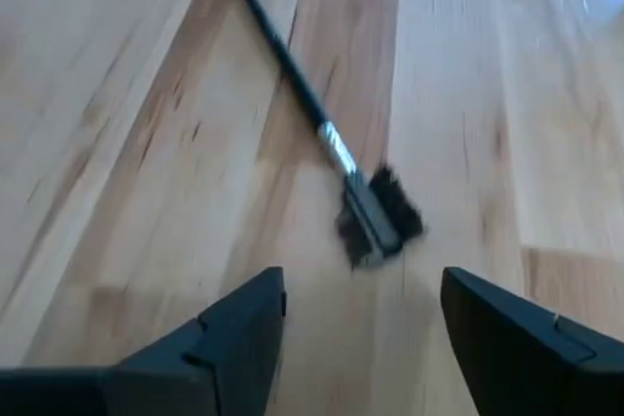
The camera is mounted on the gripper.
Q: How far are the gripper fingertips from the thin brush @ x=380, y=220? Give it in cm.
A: Distance is 1.9 cm.
